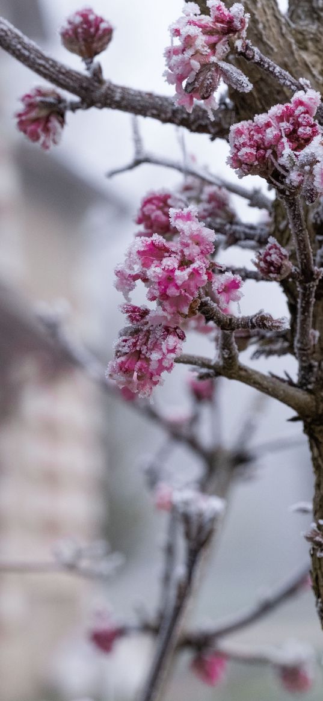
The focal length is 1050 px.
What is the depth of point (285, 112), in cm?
33.6
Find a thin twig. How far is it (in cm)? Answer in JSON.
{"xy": [199, 174], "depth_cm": 44.6}
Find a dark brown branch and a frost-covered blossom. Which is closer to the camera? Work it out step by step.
Dark brown branch: at (303, 290), depth ≈ 37.2 cm
Frost-covered blossom: at (170, 263), depth ≈ 32.7 cm
Comparison: 32.7 < 37.2
Answer: frost-covered blossom
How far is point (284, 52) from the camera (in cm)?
40.6
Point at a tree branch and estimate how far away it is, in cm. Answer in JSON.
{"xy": [259, 382], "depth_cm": 38.5}
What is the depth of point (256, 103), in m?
0.409
